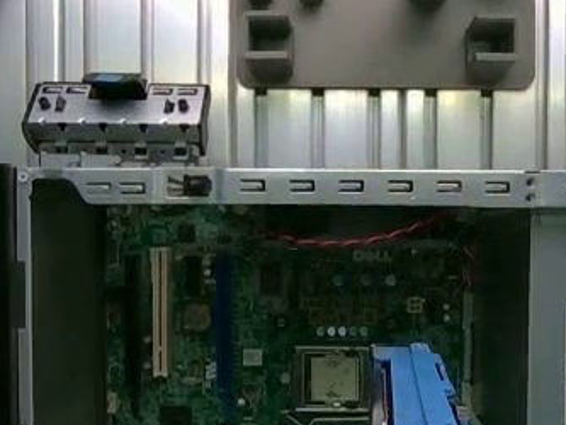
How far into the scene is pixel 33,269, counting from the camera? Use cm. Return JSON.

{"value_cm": 32.6}

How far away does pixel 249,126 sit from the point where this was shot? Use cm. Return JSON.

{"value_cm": 48.2}

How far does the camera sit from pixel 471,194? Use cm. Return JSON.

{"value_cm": 29.5}

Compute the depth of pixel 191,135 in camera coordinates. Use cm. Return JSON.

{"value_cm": 35.2}

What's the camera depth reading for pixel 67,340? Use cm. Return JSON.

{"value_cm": 38.4}

